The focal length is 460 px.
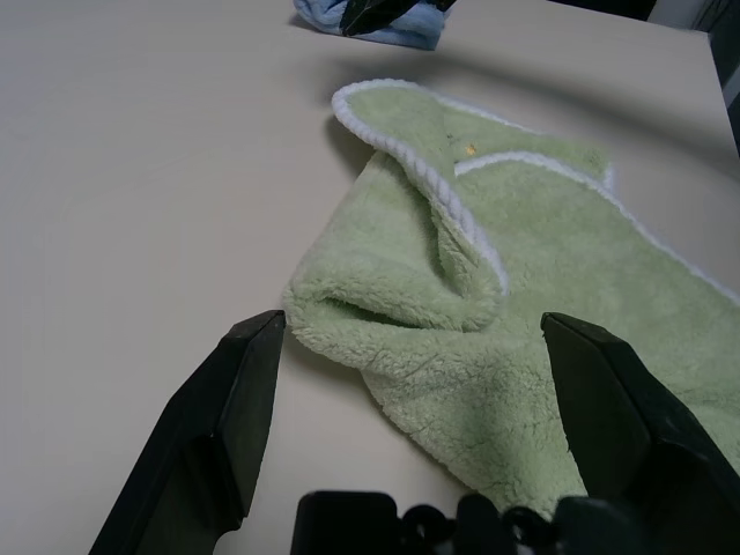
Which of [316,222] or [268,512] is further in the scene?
[316,222]

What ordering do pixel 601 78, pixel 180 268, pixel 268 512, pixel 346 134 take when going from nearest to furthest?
pixel 268 512 → pixel 180 268 → pixel 346 134 → pixel 601 78

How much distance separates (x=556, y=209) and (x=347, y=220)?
0.133 m

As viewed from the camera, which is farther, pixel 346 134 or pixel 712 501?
pixel 346 134

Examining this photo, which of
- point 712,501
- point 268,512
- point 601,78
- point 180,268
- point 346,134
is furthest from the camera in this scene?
point 601,78

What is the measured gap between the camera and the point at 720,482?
0.214 feet

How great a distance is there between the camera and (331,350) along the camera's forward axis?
0.162 metres

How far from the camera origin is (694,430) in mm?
74

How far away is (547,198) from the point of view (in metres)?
0.270

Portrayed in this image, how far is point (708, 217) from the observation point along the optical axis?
0.963 ft

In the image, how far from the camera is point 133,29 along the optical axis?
0.390m

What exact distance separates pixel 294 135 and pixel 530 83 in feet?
0.806

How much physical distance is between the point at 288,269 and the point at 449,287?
7.4cm

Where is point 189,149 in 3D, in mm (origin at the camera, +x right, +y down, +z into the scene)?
(-108, -80, 270)

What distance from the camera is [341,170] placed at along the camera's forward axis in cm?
27.2

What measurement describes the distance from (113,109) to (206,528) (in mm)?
300

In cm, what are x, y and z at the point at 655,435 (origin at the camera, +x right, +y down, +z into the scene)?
(4.6, 2.4, 7.3)

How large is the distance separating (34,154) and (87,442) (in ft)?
0.608

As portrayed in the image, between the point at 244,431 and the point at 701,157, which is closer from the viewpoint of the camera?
the point at 244,431

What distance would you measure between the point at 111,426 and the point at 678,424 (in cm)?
15.9

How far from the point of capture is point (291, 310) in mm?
166

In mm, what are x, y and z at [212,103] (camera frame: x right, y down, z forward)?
(-109, -125, 313)

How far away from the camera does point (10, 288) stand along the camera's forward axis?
18.5 cm
